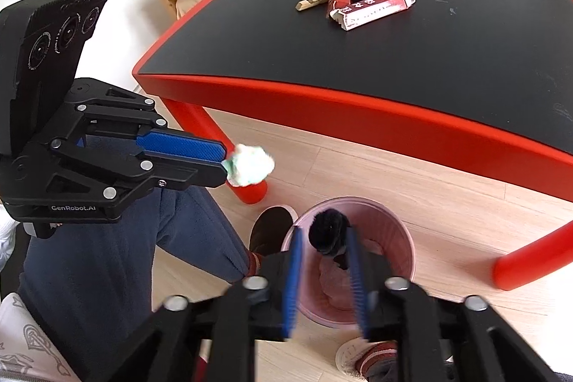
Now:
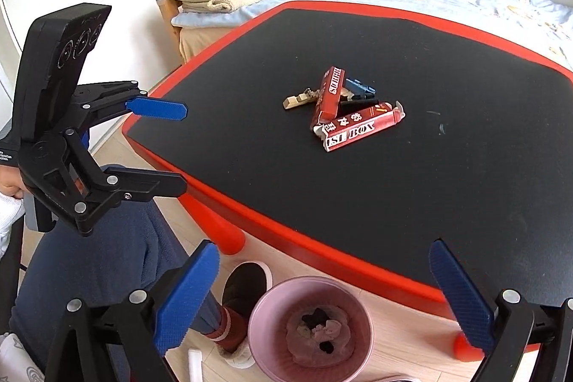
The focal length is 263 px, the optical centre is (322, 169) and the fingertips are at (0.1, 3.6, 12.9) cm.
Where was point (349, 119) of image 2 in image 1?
[363, 3]
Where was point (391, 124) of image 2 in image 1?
[403, 8]
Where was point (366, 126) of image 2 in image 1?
[380, 8]
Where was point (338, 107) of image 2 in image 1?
out of view
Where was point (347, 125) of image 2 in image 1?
[362, 6]
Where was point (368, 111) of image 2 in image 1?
out of view
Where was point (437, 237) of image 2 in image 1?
[474, 83]
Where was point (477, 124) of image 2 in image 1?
[485, 10]
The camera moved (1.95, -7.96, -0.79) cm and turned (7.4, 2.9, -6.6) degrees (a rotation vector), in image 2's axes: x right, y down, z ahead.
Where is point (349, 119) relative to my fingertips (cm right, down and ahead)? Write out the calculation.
Match in image 1: (363, 3)
Lens distortion: too large to triangulate
Depth by eye ≈ 24.5 cm
Right of the camera ≈ 2.6 cm
Down from the camera ≈ -4.8 cm
Offset = (right, down, depth) − fingertips = (2.6, -4.8, 24.5) − (0.1, 3.6, 12.9) = (2.5, -8.4, 11.6) cm
Between the fingers? no
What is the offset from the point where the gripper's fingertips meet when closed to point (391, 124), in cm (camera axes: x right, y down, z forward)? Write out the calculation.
Match in image 1: (403, 8)
Lens distortion: too large to triangulate
Depth by eye ≈ 25.5 cm
Right of the camera ≈ 6.9 cm
Down from the camera ≈ -4.5 cm
Offset = (right, down, depth) − fingertips = (6.9, -4.5, 25.5) − (0.1, 3.6, 12.9) = (6.8, -8.1, 12.6) cm
Between the fingers? no
